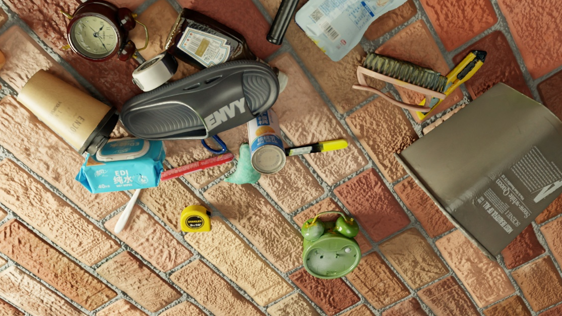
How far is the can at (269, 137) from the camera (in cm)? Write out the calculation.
Edges: (264, 111), (272, 173)
Actual size across the line of sight ≈ 10.0 cm
Size in pixels = √((272 − 264)² + (173 − 111)²) = 63 px
Focal length ≈ 460 px
Depth = focal length × actual size / size in pixels = 460 × 10.0 / 63 = 73.0 cm
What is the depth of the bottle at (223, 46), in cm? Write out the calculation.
Edges: (172, 27), (286, 84)
Actual size across the line of sight ≈ 19.9 cm
Size in pixels = √((286 − 172)² + (84 − 27)²) = 127 px
Depth = focal length × actual size / size in pixels = 460 × 19.9 / 127 = 72.1 cm
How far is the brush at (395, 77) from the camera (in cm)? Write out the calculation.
Edges: (356, 67), (445, 98)
Actual size across the line of sight ≈ 15.2 cm
Size in pixels = √((445 − 356)² + (98 − 67)²) = 94 px
Depth = focal length × actual size / size in pixels = 460 × 15.2 / 94 = 74.4 cm
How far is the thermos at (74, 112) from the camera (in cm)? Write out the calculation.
Edges: (21, 89), (109, 137)
Actual size across the line of sight ≈ 15.8 cm
Size in pixels = √((109 − 21)² + (137 − 89)²) = 100 px
Depth = focal length × actual size / size in pixels = 460 × 15.8 / 100 = 72.7 cm
